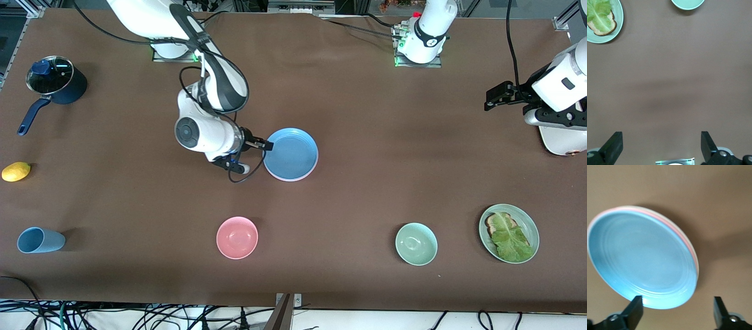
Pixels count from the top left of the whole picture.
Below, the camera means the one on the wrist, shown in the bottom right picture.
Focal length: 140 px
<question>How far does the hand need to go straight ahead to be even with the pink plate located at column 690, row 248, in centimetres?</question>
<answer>4.8 centimetres.</answer>
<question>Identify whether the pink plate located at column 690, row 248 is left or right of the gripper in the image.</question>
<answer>Right.</answer>
